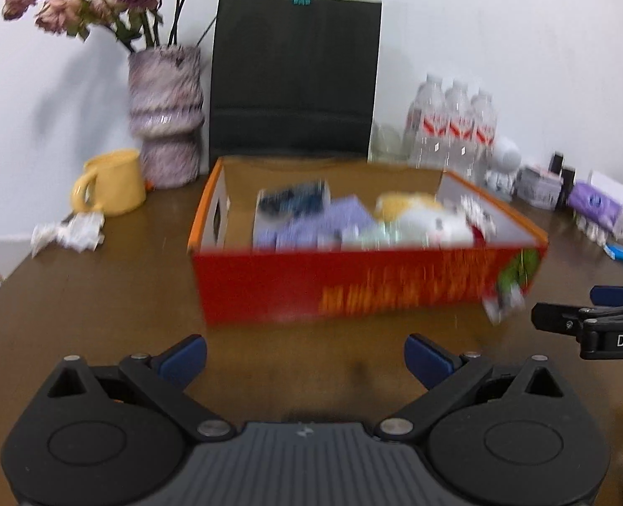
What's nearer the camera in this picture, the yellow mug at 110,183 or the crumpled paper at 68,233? It's the crumpled paper.
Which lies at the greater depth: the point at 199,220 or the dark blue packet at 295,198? My answer is the dark blue packet at 295,198.
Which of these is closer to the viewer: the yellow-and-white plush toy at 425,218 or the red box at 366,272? The red box is closer.
